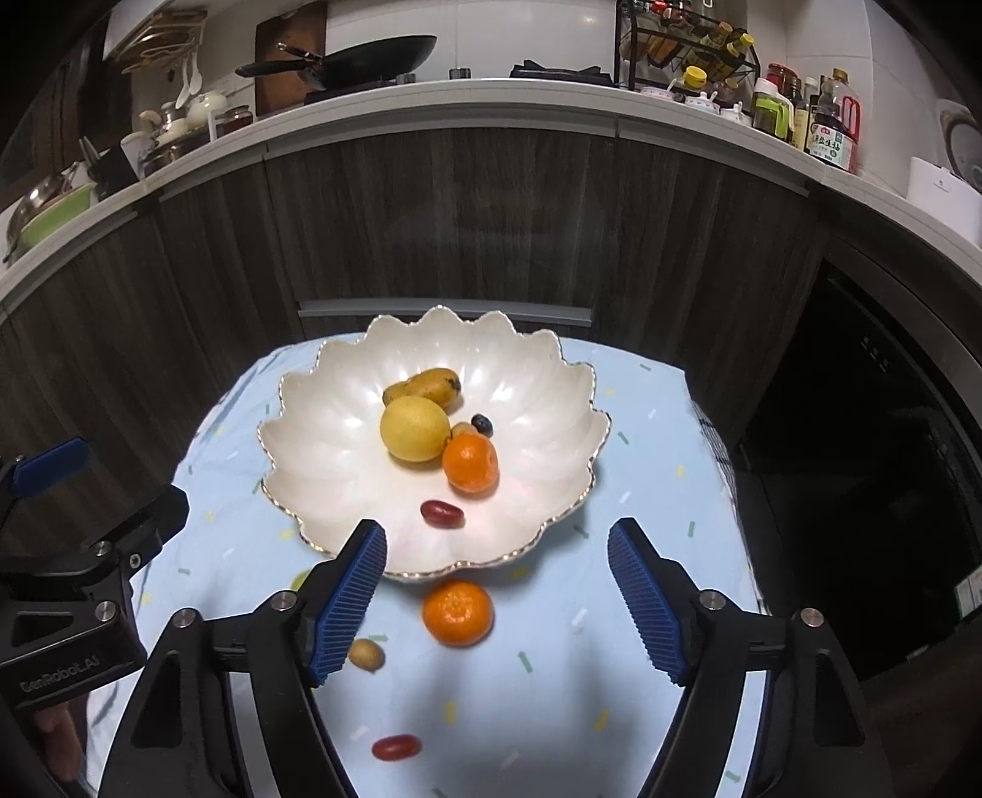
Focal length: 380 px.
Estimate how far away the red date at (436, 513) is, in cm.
28.9
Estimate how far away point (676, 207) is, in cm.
47.0
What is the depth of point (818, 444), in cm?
47.2
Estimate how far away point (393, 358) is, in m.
0.379
